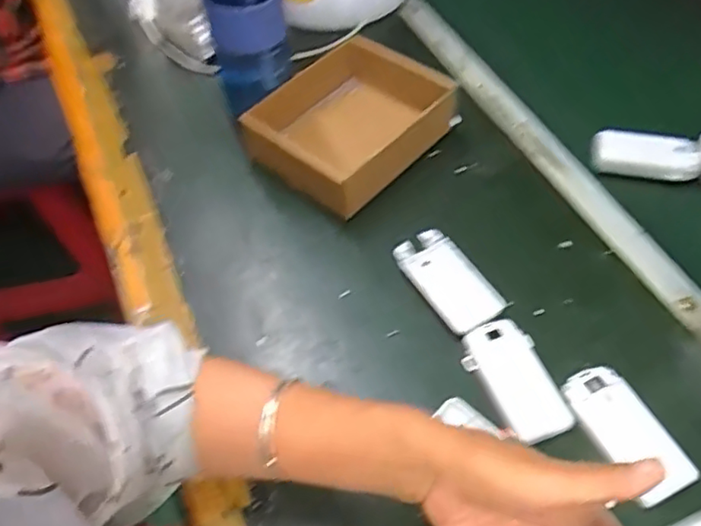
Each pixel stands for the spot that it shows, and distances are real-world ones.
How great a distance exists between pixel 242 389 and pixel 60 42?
0.706 metres

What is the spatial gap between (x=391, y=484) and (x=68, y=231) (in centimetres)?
94.8

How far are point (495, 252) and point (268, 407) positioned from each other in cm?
26.2

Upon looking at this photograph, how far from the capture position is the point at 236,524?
1.322ft

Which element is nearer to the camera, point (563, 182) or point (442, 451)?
point (442, 451)

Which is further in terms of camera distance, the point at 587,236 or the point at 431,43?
the point at 431,43

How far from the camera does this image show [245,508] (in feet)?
1.340

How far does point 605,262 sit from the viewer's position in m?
0.514

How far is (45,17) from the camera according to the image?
85.8 centimetres

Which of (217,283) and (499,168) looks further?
(499,168)

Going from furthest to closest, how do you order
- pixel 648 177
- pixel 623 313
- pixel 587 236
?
pixel 648 177
pixel 587 236
pixel 623 313

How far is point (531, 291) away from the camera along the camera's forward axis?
50.2cm

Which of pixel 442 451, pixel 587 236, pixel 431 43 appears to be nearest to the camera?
pixel 442 451

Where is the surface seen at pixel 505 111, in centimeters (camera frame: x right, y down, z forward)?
(16.4, -16.1, 64.1)

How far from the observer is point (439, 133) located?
582 millimetres

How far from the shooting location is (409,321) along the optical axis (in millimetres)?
487

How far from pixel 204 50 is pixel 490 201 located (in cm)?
39.3

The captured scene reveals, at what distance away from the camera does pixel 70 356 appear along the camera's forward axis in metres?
0.322

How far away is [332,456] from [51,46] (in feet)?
2.641

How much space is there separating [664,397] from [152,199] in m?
0.462

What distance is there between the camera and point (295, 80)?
1.971 feet

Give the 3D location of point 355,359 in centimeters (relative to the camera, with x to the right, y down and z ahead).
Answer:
(0.4, 7.6, 47.5)

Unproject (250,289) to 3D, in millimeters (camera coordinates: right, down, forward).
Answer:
(-84, 23, 508)
